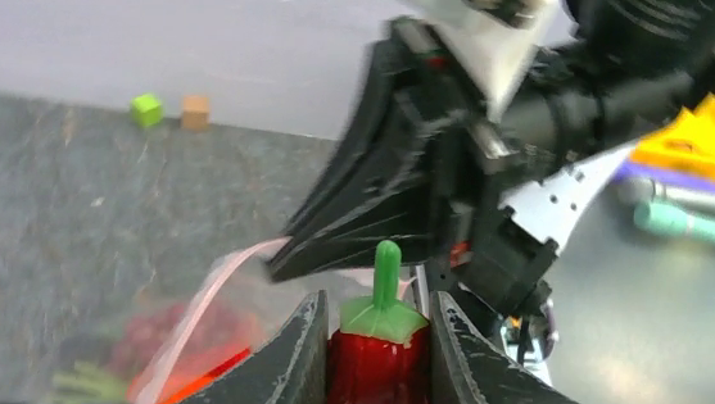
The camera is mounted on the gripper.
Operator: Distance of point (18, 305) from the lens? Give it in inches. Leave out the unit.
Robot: 18.9
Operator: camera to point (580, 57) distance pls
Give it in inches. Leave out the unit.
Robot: 9.3
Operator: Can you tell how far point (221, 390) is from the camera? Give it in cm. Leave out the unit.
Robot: 8.1
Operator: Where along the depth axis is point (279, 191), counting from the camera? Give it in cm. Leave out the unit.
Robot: 64.3
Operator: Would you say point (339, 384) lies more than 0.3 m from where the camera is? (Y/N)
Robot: N
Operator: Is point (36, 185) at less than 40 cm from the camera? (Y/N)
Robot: N
